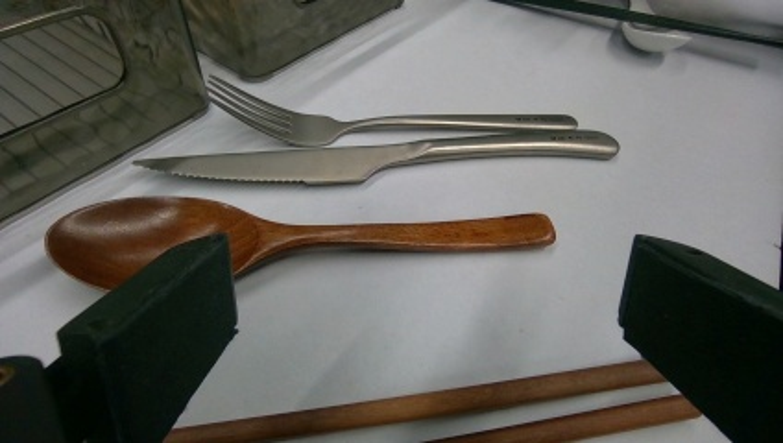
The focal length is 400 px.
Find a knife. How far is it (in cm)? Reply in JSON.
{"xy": [318, 165], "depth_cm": 18.0}
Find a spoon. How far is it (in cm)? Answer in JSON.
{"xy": [109, 237], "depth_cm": 13.1}
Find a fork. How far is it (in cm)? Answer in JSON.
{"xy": [305, 130], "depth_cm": 19.6}
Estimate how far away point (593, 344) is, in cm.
14.3
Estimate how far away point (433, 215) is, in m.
0.173
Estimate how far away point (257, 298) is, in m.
0.141
